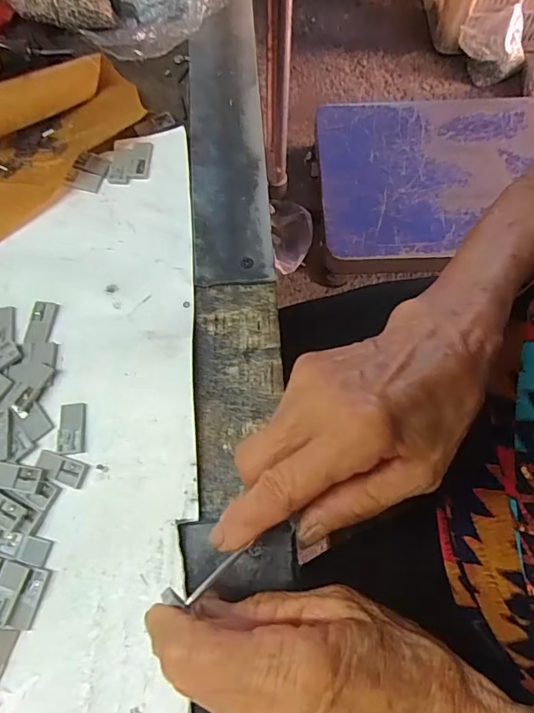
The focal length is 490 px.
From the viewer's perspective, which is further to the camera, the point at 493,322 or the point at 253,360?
the point at 253,360

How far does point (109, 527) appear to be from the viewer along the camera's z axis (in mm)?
252

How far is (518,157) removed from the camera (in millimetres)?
1028

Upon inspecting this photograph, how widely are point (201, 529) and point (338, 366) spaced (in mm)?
112

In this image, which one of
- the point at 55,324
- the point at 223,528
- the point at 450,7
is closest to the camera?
the point at 223,528

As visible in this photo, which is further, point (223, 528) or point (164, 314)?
point (164, 314)

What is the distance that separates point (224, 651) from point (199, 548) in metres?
0.090

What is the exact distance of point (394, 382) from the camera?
0.187 m

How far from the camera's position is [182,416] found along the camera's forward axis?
0.266 metres

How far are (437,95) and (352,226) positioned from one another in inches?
23.00

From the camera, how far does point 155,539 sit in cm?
24.9

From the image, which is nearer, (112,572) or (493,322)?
(493,322)

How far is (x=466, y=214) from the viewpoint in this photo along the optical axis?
0.985 metres

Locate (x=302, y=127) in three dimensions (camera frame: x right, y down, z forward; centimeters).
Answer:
(9.7, -62.0, 131.4)

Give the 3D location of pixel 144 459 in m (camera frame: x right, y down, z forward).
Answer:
(-0.066, 0.055, 0.261)

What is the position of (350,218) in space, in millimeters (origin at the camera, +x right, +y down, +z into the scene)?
(176, -291, 1023)

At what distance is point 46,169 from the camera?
344 millimetres

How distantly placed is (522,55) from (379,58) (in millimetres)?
367

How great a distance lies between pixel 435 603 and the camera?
16.09 inches

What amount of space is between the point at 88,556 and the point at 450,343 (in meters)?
0.205

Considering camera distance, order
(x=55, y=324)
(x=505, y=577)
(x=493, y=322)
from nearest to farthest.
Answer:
(x=493, y=322)
(x=505, y=577)
(x=55, y=324)

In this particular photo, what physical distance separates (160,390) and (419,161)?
0.964 meters

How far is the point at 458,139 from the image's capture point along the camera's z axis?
1.062m
